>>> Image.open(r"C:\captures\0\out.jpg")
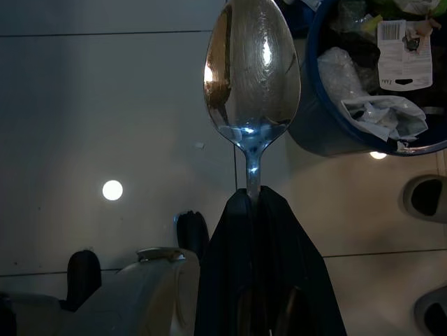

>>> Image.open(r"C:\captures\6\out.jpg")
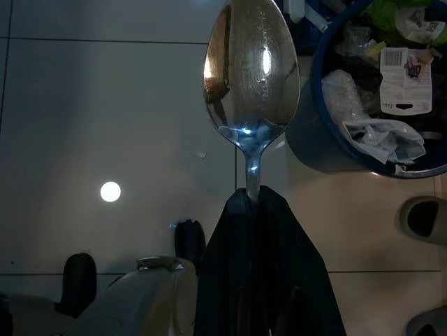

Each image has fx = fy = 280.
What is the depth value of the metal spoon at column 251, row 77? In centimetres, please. 11.8
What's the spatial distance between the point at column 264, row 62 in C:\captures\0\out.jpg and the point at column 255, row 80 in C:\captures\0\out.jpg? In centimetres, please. 0.8
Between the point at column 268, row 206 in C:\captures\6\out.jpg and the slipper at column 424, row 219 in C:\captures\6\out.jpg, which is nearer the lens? point at column 268, row 206 in C:\captures\6\out.jpg
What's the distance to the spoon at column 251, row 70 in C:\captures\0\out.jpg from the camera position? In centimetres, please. 11.8
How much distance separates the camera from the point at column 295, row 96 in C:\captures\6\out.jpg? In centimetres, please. 12.1
